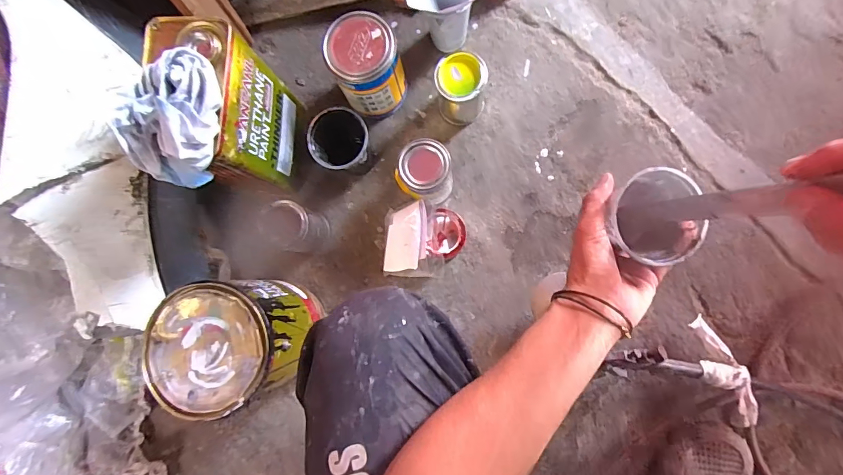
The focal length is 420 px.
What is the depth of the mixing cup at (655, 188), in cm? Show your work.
Edge pixels: (606, 221), (708, 221)
Physical span: about 10.0 cm
Span in pixels = 708 - 606 = 102 px
Depth = focal length * physical span / span in pixels = 420 * 10.0 / 102 = 41.2 cm
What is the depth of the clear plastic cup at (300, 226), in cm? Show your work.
Edge pixels: (262, 211), (328, 242)
Physical span: about 11.5 cm
Span in pixels = sqrt((328 - 262)^2 + (242 - 211)^2) = 73 px
Depth = focal length * physical span / span in pixels = 420 * 11.5 / 73 = 66.2 cm
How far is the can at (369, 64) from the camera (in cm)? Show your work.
Edge pixels: (340, 16), (395, 110)
Physical span: about 16.9 cm
Span in pixels = sqrt((395 - 340)^2 + (110 - 16)^2) = 109 px
Depth = focal length * physical span / span in pixels = 420 * 16.9 / 109 = 65.1 cm
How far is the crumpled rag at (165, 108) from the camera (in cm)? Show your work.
Edge pixels: (182, 46), (182, 187)
Physical span: about 16.1 cm
Span in pixels = 187 - 46 = 141 px
Depth = focal length * physical span / span in pixels = 420 * 16.1 / 141 = 48.0 cm
